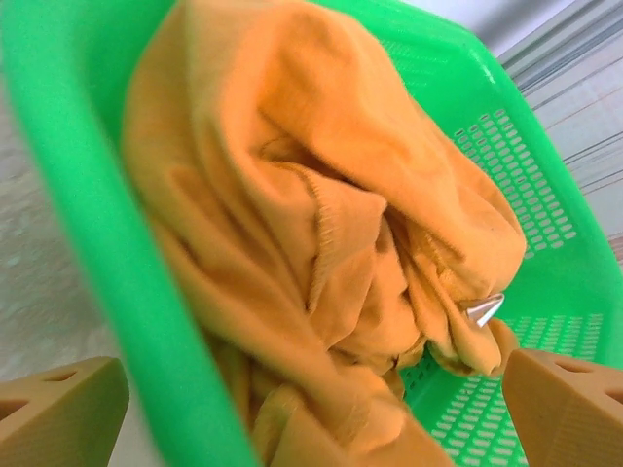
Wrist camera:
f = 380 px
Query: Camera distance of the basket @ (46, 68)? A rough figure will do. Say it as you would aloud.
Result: eighty-two millimetres
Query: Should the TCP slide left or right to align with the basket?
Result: left
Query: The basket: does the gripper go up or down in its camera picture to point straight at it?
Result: up
